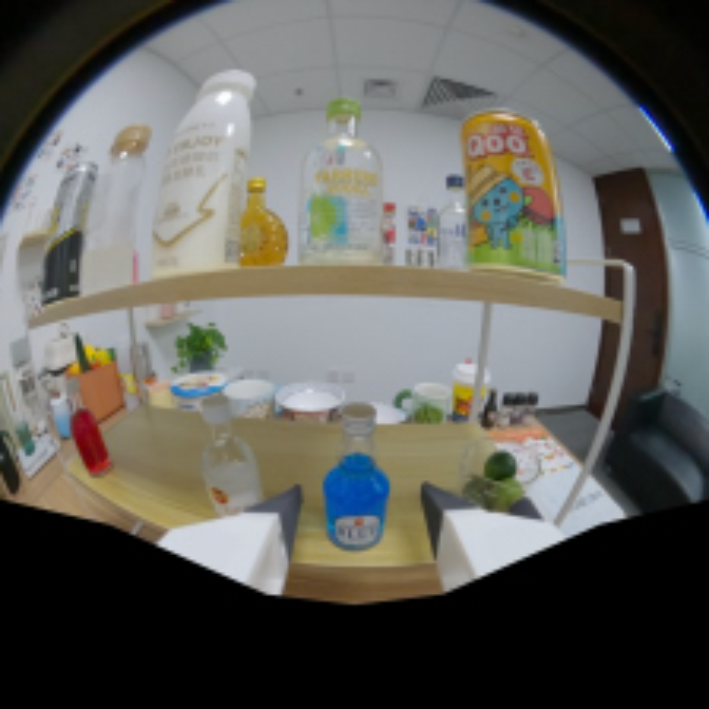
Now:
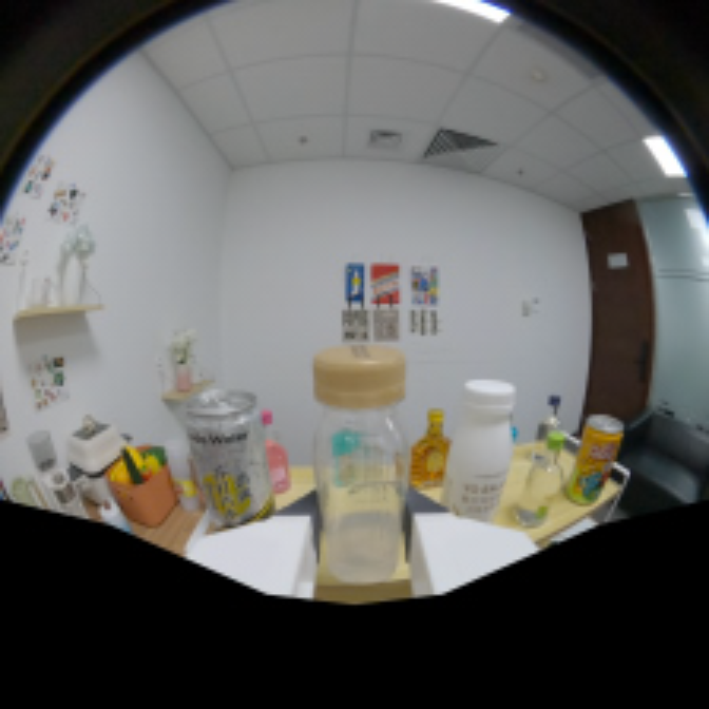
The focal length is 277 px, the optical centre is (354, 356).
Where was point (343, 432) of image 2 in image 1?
moved
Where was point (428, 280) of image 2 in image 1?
[426, 220]
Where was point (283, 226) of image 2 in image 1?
[279, 169]
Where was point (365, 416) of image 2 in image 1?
moved
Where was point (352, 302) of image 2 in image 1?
hidden
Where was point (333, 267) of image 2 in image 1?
hidden
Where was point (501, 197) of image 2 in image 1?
hidden
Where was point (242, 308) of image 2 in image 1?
hidden
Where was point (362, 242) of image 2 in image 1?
hidden
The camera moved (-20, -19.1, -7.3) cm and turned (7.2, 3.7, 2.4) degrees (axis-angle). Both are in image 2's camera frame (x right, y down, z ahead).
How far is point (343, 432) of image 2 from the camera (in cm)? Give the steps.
Match in image 1: it moved, so can't triangulate
Depth ~ 8.9 cm
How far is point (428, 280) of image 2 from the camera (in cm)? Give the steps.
Match in image 1: (426, 220)
Lens distortion: too large to triangulate
Depth ~ 198.4 cm
